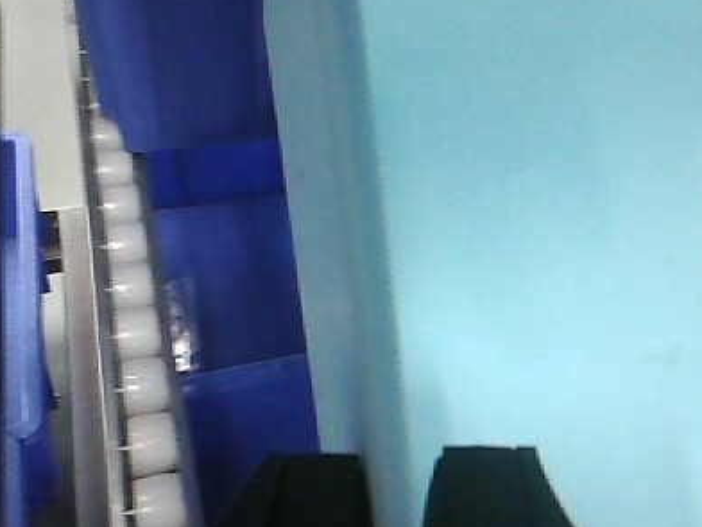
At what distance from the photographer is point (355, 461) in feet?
0.36

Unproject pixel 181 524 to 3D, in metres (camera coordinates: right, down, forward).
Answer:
(-0.082, 0.126, 0.435)

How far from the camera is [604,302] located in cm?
21.4

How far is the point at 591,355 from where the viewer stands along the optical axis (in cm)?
21.3

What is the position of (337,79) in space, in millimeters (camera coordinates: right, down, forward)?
(-2, -24, 117)

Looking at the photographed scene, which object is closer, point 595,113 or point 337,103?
point 337,103

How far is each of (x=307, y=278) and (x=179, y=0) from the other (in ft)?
1.03

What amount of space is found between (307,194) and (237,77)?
1.165ft

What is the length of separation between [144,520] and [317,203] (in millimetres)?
329

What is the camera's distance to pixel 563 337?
0.21m

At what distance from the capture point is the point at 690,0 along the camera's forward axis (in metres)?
0.23

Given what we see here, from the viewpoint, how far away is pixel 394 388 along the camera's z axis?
0.10 meters

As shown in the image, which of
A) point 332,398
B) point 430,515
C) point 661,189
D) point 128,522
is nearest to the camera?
point 430,515

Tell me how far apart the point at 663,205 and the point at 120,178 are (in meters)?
0.42

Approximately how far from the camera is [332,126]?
4.87 inches

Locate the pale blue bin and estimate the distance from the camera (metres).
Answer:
[674, 275], 0.214 metres

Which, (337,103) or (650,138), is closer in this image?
(337,103)

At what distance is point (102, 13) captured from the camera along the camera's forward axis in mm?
460
